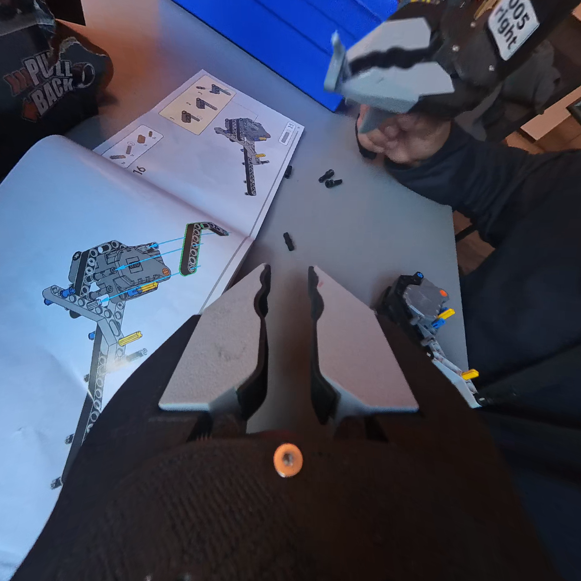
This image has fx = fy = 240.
In this image, the depth of the spot at pixel (x=469, y=89) is roughly 201 millimetres.
Measured in 3D, the distance from the spot at pixel (x=443, y=27) to the spot at pixel (x=20, y=278) is 337 millimetres.
The vector from the spot at pixel (x=302, y=348) to the spot at pixel (x=27, y=208) has a length of 173 millimetres.
The spot at pixel (x=20, y=278) lies at roughly 121 millimetres from the camera.
